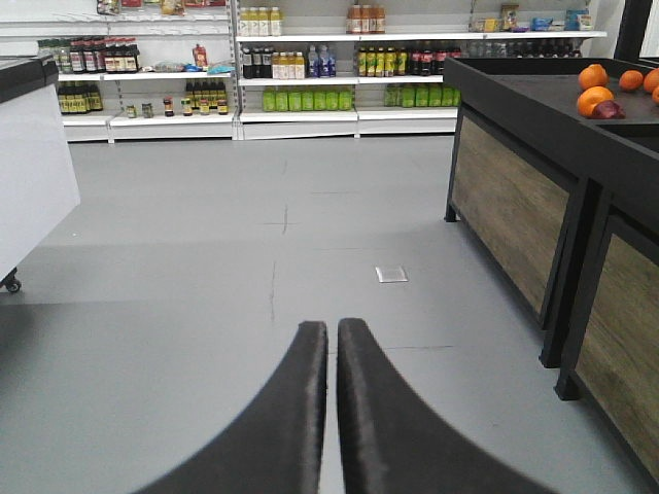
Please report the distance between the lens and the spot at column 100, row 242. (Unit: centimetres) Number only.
237

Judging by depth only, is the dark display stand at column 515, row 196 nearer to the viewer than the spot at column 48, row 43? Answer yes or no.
Yes.

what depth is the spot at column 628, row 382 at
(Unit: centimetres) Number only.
112

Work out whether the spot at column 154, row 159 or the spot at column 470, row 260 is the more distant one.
spot at column 154, row 159

